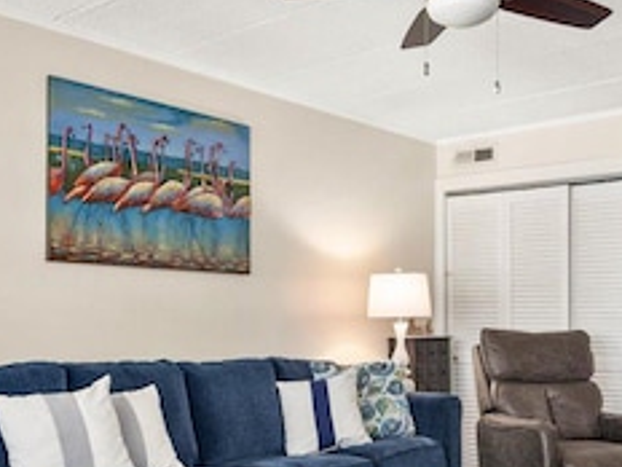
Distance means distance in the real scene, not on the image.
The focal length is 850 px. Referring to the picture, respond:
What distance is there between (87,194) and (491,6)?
6.94 ft

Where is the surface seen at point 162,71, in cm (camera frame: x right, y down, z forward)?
(-74, -79, 438)

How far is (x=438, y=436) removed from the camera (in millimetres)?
4468

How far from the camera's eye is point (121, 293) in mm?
4095

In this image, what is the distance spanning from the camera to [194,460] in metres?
3.68

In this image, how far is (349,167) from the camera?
5491mm

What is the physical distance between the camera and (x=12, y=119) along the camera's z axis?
374 cm

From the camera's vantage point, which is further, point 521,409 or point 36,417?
point 521,409

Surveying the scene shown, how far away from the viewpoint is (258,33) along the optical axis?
4.08 m

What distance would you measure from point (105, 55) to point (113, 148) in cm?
44

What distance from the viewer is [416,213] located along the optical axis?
606 centimetres

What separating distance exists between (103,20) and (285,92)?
1354 millimetres

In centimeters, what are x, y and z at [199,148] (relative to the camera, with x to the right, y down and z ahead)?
(-57, -42, 448)

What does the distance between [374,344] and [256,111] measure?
1.74 m

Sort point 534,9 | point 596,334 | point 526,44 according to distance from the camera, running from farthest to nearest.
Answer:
point 596,334, point 526,44, point 534,9

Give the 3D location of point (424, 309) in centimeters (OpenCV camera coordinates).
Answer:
(70, 48, 518)

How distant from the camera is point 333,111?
5389 mm

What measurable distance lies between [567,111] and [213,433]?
3.08m

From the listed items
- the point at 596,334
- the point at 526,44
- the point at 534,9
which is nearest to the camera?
the point at 534,9

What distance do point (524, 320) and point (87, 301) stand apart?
306cm

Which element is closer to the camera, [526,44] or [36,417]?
[36,417]

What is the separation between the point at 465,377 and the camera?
19.8ft
